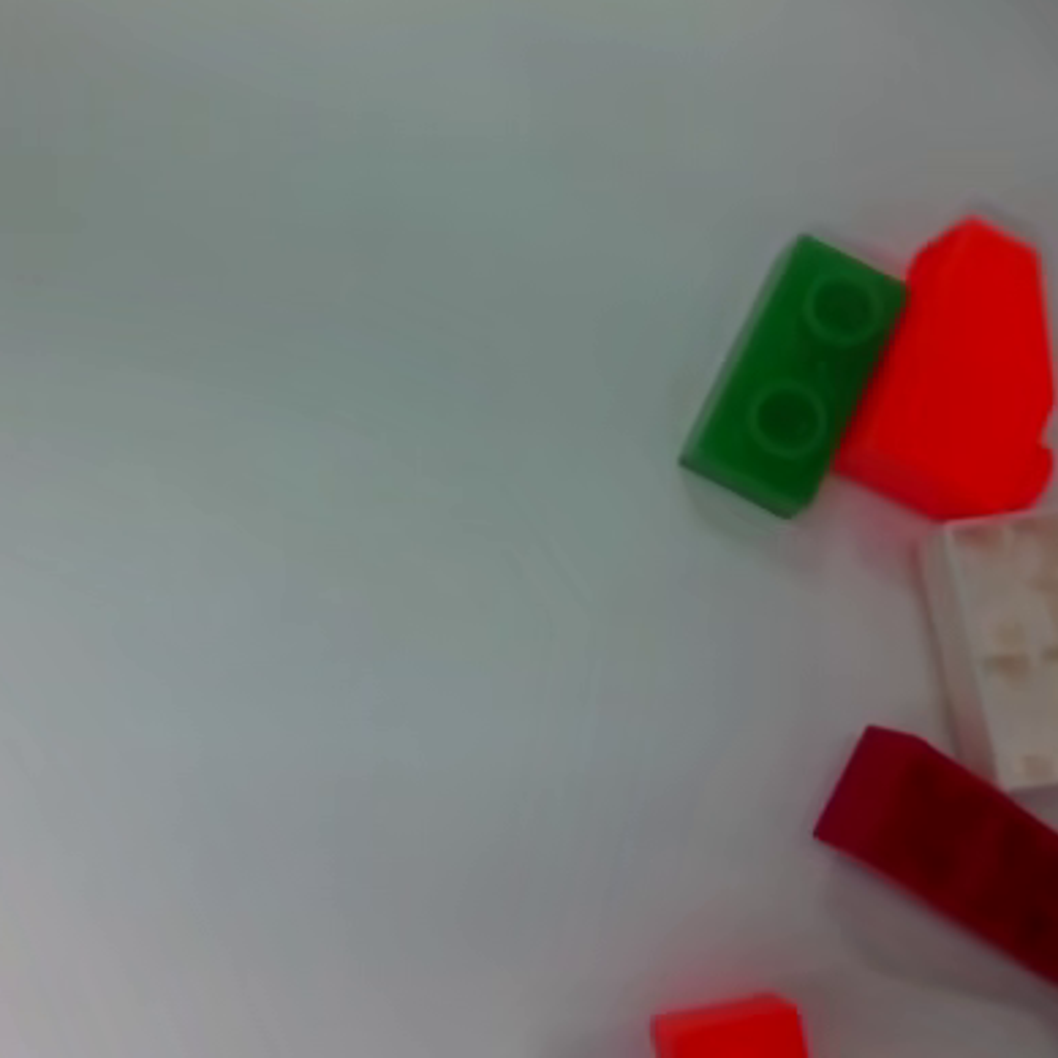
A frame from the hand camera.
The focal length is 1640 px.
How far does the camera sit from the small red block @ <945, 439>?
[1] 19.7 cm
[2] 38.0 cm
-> [1] 19.7 cm
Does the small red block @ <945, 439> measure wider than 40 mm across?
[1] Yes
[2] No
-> [2] No
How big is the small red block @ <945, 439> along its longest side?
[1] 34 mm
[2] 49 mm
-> [1] 34 mm
